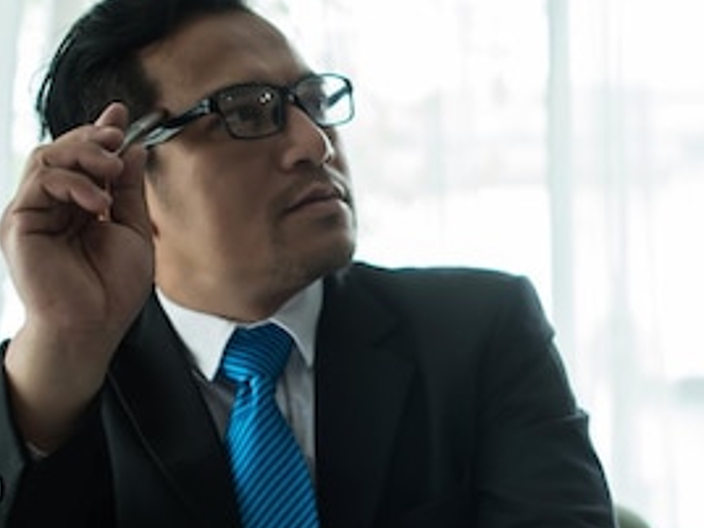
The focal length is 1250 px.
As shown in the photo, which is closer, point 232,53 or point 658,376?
point 232,53

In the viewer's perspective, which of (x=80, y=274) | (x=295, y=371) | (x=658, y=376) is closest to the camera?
(x=80, y=274)

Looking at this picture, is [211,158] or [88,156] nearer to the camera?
[88,156]

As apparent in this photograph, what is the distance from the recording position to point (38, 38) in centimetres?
334

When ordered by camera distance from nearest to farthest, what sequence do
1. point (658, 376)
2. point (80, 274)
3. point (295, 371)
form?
point (80, 274)
point (295, 371)
point (658, 376)

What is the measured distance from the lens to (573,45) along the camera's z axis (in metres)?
3.06

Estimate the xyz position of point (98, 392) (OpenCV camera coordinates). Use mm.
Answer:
(-247, 128, 1268)

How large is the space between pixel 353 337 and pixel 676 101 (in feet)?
5.88

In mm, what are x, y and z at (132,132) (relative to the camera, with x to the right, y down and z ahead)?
(-263, -158, 1590)

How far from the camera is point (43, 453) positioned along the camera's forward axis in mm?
1233

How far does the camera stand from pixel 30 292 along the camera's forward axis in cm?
128

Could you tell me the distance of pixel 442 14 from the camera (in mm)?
3141

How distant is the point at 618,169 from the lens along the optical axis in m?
2.96

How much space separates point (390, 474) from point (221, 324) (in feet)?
0.96

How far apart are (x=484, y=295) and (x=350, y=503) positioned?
14.5 inches

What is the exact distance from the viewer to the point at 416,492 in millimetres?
1423

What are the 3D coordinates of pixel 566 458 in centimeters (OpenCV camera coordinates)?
(24, 22, 136)

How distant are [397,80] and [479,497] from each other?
1.86 meters

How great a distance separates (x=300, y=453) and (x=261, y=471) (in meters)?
0.05

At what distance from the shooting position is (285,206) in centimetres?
163

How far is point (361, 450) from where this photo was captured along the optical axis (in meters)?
1.41

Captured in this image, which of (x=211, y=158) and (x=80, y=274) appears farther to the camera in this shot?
(x=211, y=158)

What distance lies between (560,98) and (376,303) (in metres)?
1.60
